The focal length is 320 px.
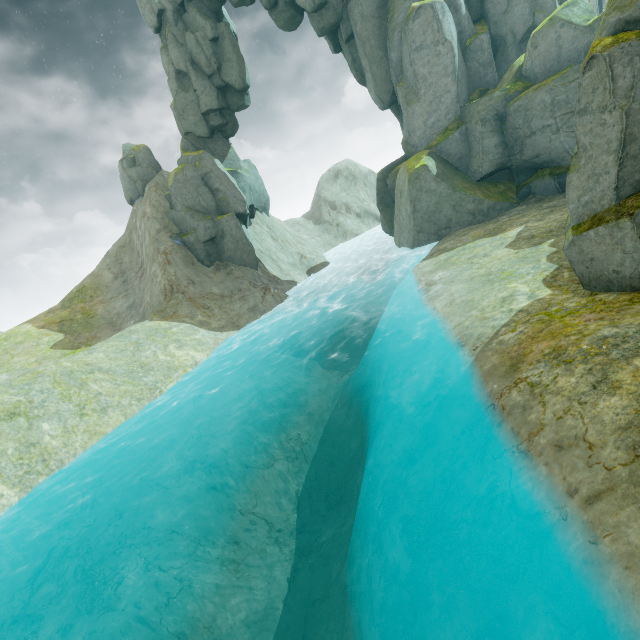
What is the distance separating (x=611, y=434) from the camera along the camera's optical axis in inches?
161

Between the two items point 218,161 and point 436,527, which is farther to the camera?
point 218,161

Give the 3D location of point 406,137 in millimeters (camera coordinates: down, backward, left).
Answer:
(-13750, -24109, -6517)

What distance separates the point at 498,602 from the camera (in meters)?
4.38

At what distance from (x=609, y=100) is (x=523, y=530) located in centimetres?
774

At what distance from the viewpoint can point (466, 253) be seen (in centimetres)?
1551

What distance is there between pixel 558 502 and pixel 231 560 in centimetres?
1092

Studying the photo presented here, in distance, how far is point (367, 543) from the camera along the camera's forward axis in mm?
7430

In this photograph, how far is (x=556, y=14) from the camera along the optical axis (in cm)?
1670

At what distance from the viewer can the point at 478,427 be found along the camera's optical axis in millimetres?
6234

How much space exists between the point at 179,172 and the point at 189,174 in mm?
770

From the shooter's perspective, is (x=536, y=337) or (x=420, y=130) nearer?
(x=536, y=337)

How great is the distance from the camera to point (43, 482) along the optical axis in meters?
12.4

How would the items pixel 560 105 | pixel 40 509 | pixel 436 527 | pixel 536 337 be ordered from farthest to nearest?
pixel 560 105, pixel 40 509, pixel 536 337, pixel 436 527

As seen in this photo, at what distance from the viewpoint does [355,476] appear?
14.0 metres

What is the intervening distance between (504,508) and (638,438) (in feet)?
6.79

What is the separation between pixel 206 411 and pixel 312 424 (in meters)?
5.51

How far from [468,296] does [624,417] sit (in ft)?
23.1

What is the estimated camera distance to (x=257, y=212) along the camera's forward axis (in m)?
34.8

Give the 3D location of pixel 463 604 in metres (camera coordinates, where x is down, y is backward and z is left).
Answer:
(4.25, -4.78, -2.14)

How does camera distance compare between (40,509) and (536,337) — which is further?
(40,509)

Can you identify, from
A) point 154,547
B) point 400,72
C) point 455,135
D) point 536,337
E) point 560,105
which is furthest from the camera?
point 400,72

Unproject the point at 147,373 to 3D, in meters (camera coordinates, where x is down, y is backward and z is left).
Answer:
(2.94, -17.56, 9.47)
